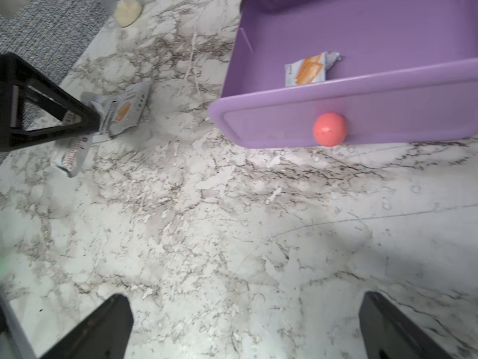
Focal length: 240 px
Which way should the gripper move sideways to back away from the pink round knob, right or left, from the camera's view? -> left
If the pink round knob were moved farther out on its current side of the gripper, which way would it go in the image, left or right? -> right
